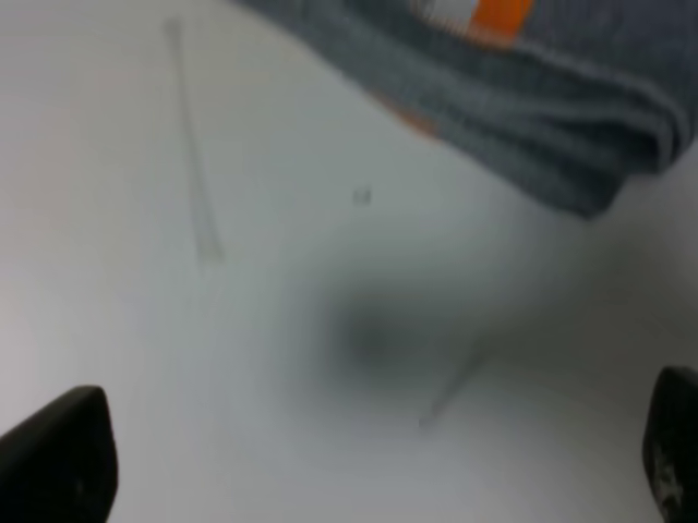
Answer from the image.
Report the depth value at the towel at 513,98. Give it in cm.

23.6 cm, roughly.

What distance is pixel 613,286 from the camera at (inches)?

Around 10.7 in.

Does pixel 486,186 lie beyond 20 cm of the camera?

Yes

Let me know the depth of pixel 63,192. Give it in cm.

Depth: 24.0 cm.

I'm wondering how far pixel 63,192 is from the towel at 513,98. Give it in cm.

About 16.4 cm, straight-line.

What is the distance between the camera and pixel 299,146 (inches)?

Close to 10.0 in.

